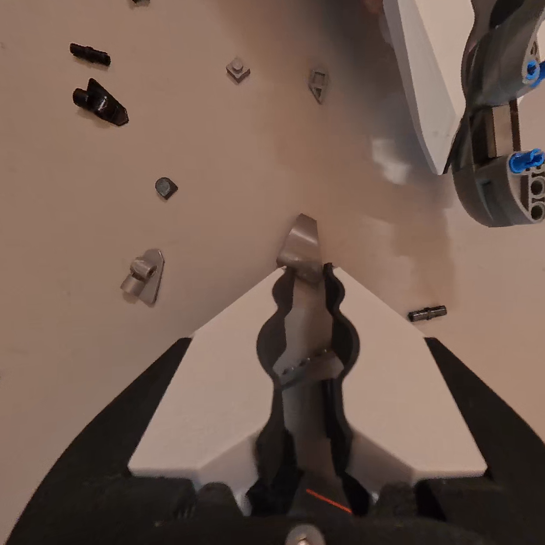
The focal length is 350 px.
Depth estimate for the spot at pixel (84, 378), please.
159 millimeters
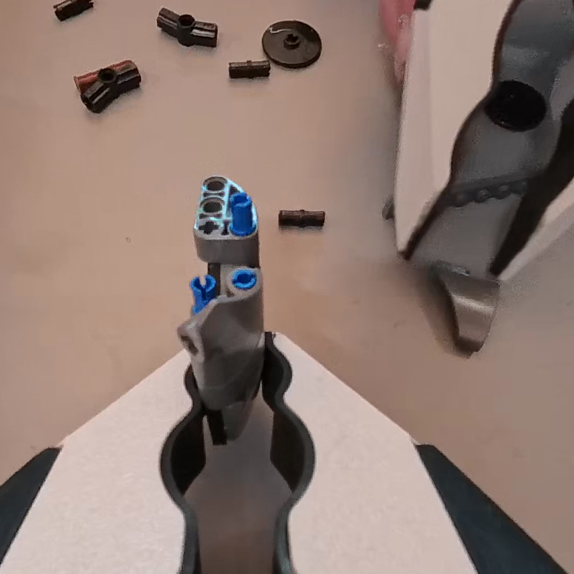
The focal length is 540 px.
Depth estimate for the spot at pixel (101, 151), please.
208 millimeters
